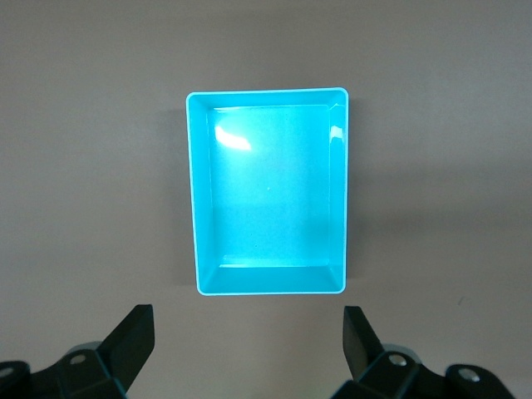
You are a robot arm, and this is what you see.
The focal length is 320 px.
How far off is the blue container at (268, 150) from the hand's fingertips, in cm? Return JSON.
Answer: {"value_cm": 45.0}
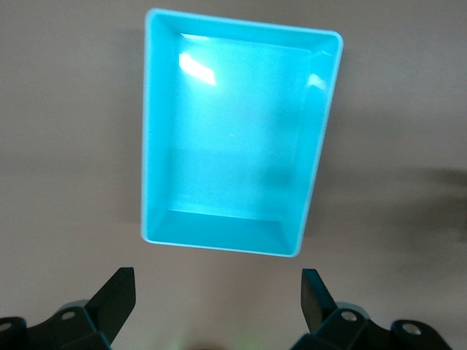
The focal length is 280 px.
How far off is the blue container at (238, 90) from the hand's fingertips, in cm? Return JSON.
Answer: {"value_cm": 35.9}
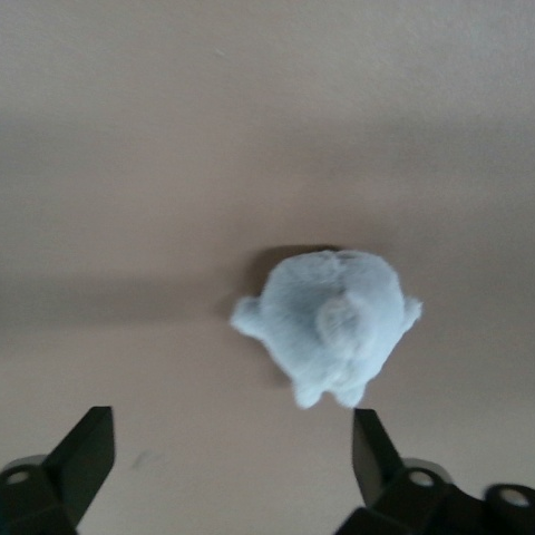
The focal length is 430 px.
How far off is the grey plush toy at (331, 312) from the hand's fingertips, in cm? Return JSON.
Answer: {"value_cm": 9.4}
